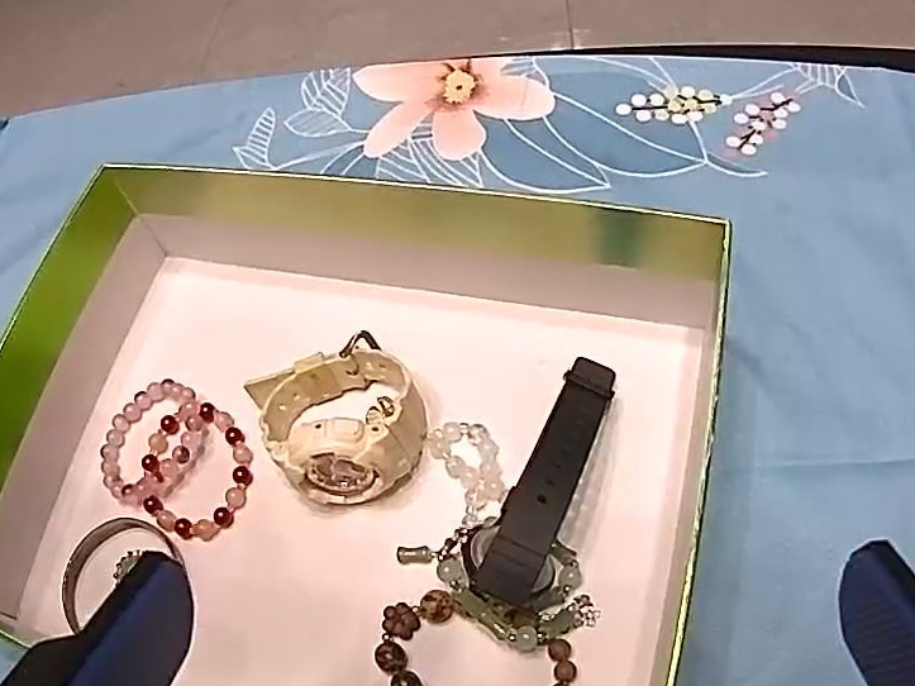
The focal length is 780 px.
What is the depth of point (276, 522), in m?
0.30
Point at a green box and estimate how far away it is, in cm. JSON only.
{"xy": [22, 381], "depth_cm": 28.0}
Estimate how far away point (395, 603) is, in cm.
27.6
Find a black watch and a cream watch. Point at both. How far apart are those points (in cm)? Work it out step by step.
Black watch: pixel (549, 476), depth ≈ 26.4 cm
Cream watch: pixel (338, 438), depth ≈ 27.1 cm
Difference in the image plane ≈ 7.6 cm
Depth difference = 27.1 - 26.4 = 0.7 cm
Straight-line distance = sqrt(difference in the image plane^2 + depth difference^2) = sqrt(7.6^2 + 0.7^2) = 7.6 cm
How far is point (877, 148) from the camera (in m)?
0.38
